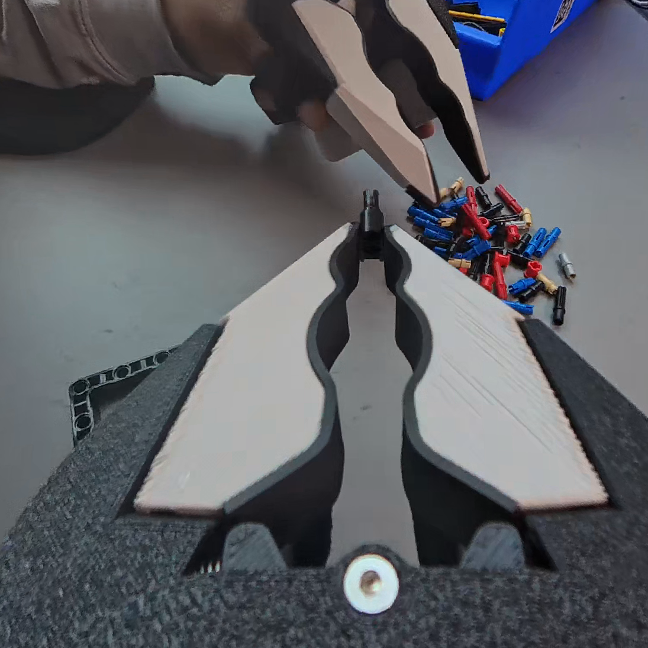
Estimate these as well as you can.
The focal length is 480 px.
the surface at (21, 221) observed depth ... 27 cm
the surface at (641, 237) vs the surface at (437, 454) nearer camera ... The surface at (437, 454)
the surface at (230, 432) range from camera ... 8 cm
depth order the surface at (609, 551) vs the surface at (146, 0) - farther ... The surface at (146, 0)
